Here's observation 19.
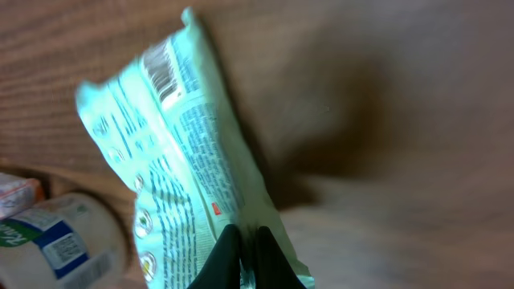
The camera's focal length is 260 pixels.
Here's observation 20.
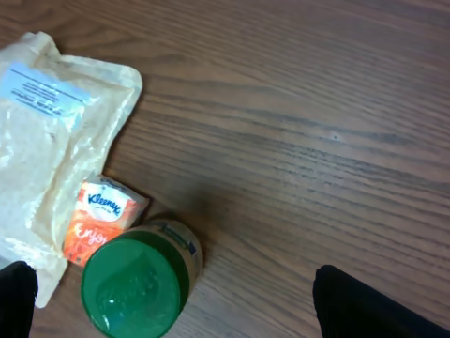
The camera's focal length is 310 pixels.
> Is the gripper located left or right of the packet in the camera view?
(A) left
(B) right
B
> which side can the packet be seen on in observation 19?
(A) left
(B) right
A
